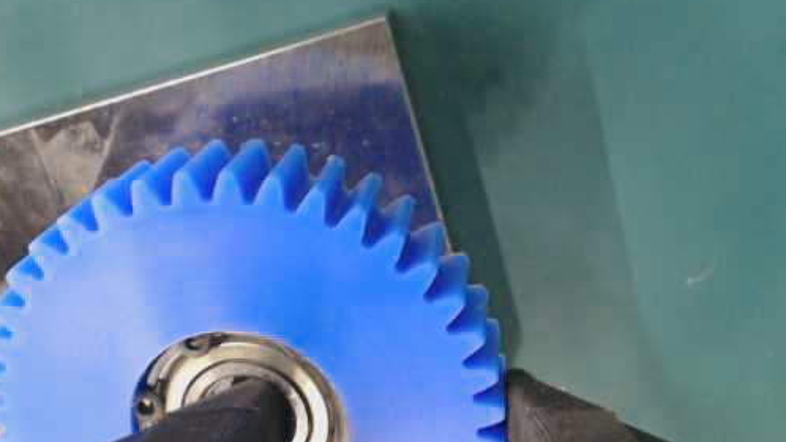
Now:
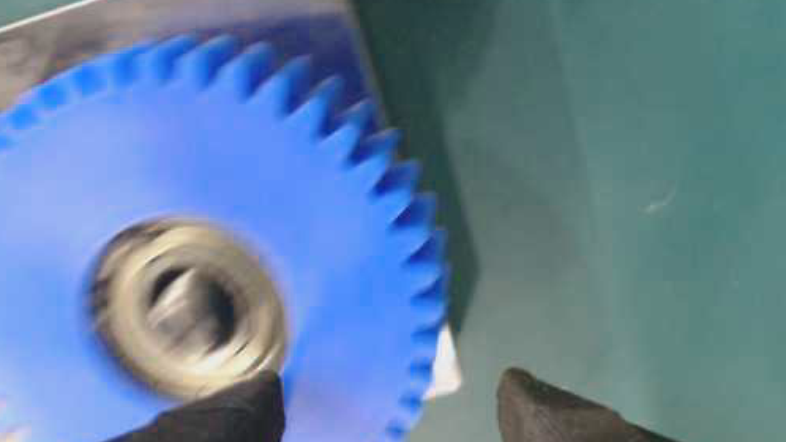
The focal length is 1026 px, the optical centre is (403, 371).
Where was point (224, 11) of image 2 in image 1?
[285, 97]
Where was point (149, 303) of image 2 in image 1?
moved
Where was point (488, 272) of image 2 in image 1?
[531, 344]
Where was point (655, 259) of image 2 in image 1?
[694, 334]
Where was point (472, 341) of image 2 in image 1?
hidden
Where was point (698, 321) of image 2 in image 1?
[735, 393]
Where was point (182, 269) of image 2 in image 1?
moved
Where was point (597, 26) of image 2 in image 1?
[642, 113]
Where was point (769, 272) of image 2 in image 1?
out of view
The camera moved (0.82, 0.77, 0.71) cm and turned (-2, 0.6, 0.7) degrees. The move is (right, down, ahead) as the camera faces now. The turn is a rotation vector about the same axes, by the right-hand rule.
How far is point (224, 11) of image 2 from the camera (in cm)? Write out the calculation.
Match in image 1: (285, 97)
Lens distortion: small
Corrected for the turn = (285, 97) rotated by (2, -0.6, -0.7) degrees = (269, 59)
Disparity in y = 59 - 11 = 48 px
Pixels from centre = 59 - 371 = -312 px
Depth = (focal length * move down - pixels from centre * move ahead) / disparity = (1026 * 0.77 - (-312) * 0.71) / 48 = (790.02 - (-221.52)) / 48 = 1011.54 / 48 = 21.1 cm
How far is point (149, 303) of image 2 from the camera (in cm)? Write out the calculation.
Match in image 1: it moved, so can't triangulate
Depth by eye ≈ 16.6 cm
